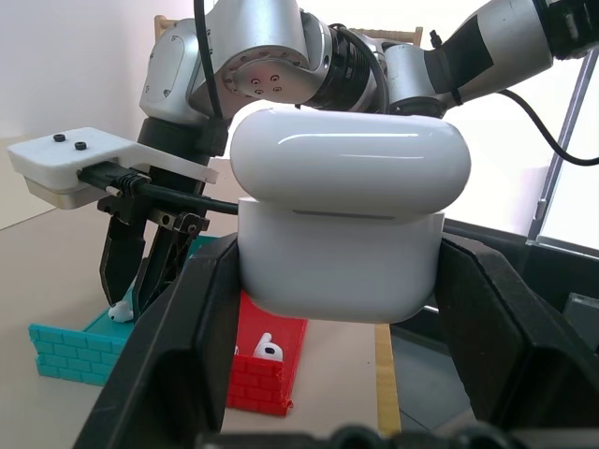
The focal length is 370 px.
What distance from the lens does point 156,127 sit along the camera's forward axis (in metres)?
0.234

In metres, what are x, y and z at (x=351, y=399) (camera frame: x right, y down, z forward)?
(0.030, 0.104, 0.217)

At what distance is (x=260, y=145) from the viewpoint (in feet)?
0.240

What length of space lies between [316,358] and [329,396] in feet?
0.106

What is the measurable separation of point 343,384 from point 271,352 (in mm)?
49

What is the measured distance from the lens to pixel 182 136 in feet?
0.782

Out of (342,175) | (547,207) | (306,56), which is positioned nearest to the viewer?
(342,175)

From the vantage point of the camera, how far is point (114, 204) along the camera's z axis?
20.2 cm

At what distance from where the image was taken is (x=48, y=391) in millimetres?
201

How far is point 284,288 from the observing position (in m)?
0.088

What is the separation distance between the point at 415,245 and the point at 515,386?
0.112 feet

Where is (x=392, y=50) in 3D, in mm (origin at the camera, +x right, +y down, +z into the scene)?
(75, -143, 294)

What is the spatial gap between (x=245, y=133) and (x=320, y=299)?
0.138ft

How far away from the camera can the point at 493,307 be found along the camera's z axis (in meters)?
0.066

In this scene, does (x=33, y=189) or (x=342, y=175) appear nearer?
(x=342, y=175)

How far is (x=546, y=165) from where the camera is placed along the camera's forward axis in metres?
1.058

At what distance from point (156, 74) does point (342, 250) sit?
0.675 ft

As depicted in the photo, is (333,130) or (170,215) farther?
(170,215)

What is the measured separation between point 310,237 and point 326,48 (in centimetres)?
20.8

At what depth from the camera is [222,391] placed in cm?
7.2

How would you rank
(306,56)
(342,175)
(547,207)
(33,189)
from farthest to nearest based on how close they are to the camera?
(547,207)
(306,56)
(33,189)
(342,175)

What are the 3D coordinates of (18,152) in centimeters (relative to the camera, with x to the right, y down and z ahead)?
(-13.0, -3.4, 16.5)

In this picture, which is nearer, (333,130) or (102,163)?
(333,130)
